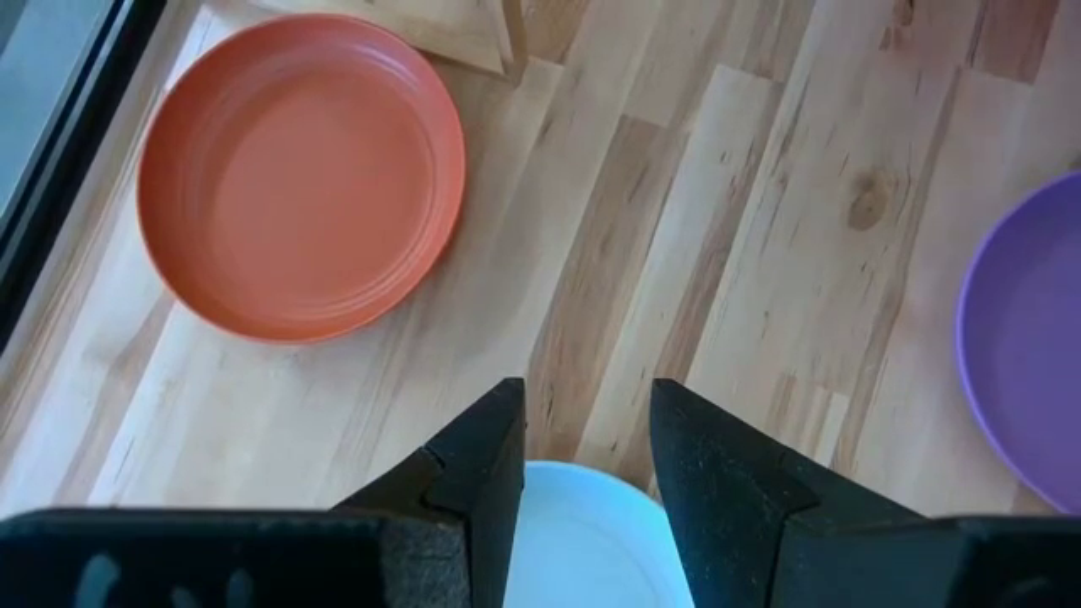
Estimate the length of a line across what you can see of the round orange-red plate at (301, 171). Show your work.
Real size ~ 19.6 cm
Edges: (139, 179), (463, 179)
Apparent size = 463 - 139 = 324 px
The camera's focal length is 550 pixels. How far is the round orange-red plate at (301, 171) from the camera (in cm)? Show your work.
Depth = focal length * real size / apparent size = 550 * 19.6 / 324 = 33.3 cm
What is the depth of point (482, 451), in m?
0.072
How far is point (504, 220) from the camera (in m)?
0.335
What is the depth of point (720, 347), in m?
0.314
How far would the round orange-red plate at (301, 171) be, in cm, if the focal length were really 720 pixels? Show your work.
Depth = focal length * real size / apparent size = 720 * 19.6 / 324 = 43.6 cm
